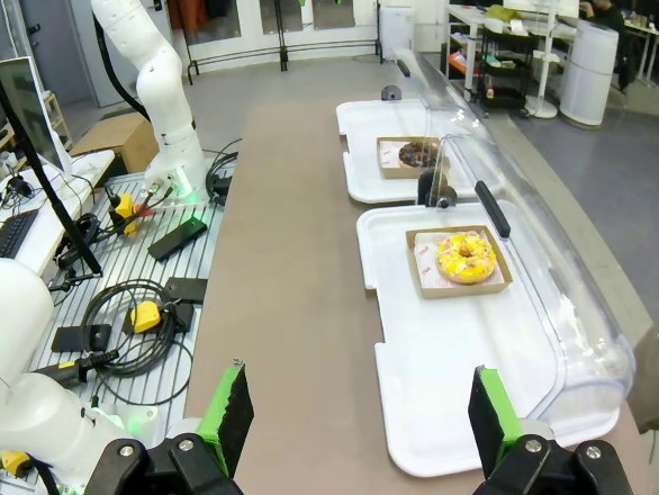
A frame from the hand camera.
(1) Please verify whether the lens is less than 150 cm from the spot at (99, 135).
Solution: no
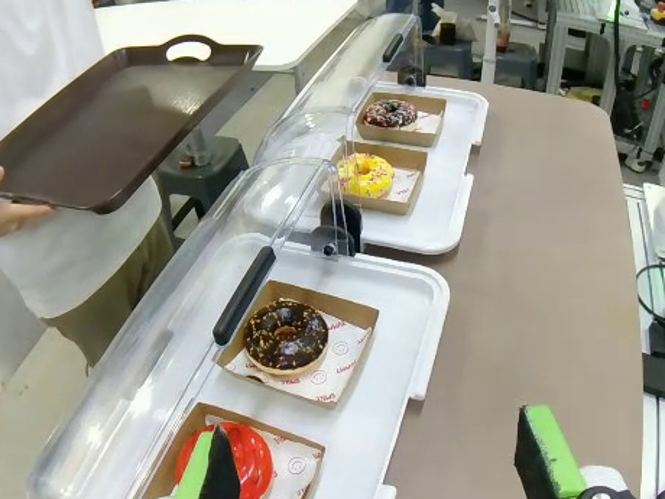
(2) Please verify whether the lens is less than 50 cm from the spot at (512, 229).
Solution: no
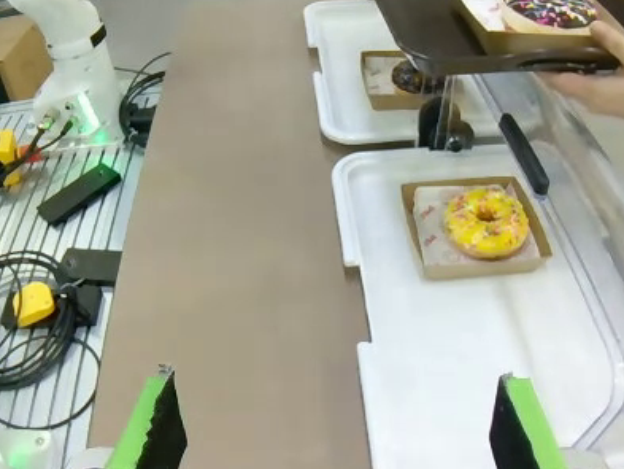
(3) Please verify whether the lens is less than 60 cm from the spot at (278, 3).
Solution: no
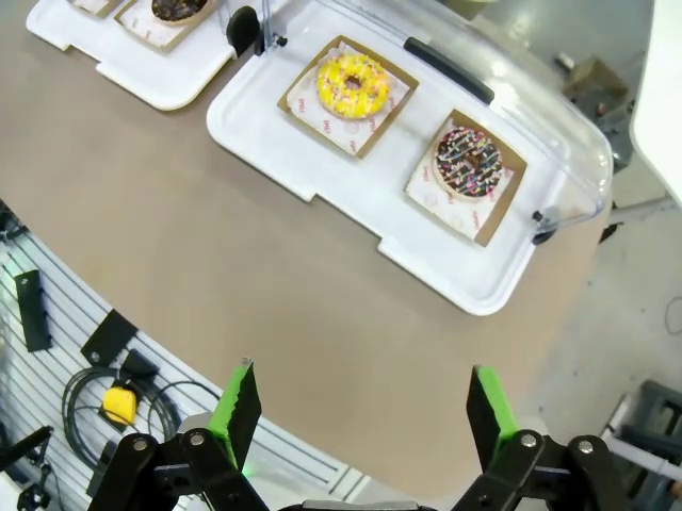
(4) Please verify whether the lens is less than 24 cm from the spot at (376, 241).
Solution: no
